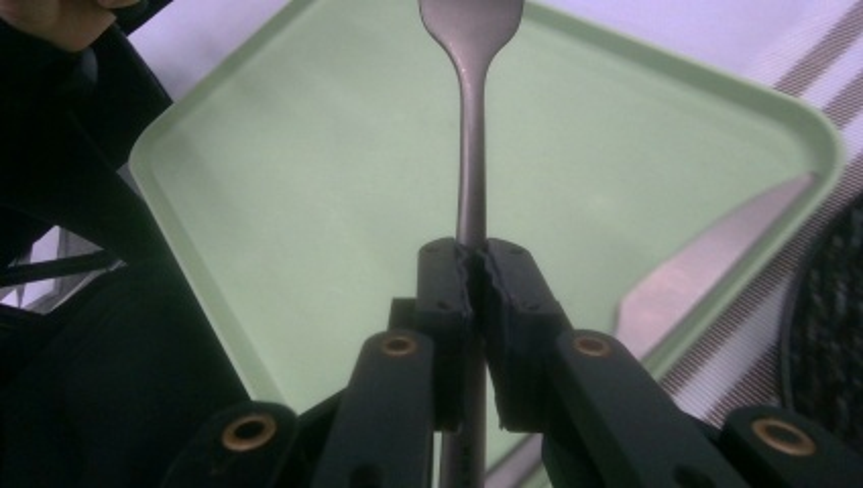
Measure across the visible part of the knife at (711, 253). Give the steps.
Actual span ≈ 1.8 cm
Opposite edges: (697, 238), (730, 272)
Span in pixels = √((730 - 697)² + (272 - 238)²) = 47 px
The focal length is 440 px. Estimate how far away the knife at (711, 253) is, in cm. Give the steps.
Distance from the camera = focal length × actual span / span in pixels = 440 × 1.8 / 47 = 16.9 cm
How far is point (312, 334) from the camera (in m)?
0.232
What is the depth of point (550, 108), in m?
0.242
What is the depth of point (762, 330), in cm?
16.8
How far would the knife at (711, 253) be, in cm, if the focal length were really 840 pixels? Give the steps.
Distance from the camera = focal length × actual span / span in pixels = 840 × 1.8 / 47 = 32.2 cm
